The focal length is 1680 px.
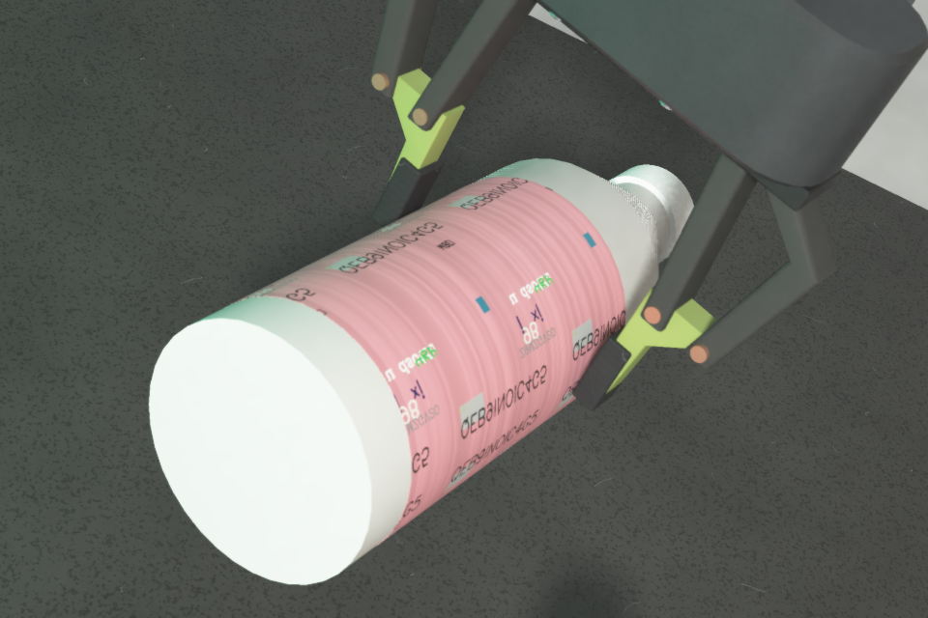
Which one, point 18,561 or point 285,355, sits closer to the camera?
point 285,355

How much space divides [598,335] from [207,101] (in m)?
0.304

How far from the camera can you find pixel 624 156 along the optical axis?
30.49 inches

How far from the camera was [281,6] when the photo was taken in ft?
2.512

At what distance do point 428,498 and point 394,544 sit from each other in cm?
17.0

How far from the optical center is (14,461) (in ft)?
1.749

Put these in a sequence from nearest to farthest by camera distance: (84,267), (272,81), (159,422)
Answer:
1. (159,422)
2. (84,267)
3. (272,81)

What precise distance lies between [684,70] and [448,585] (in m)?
0.240

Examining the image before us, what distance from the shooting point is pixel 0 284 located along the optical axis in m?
0.585

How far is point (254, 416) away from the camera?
382 millimetres

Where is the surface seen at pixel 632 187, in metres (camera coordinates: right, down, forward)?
(0.051, -0.037, 0.512)

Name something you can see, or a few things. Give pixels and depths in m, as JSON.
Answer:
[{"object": "bottle", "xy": [402, 361], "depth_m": 0.381}]

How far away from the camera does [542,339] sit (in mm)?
421

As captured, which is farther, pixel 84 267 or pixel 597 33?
pixel 84 267

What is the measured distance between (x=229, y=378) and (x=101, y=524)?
0.543 feet

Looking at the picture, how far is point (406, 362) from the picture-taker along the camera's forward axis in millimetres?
382

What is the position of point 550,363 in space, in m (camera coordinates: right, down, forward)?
(0.022, 0.014, 0.425)

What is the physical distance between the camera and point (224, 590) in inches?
20.69
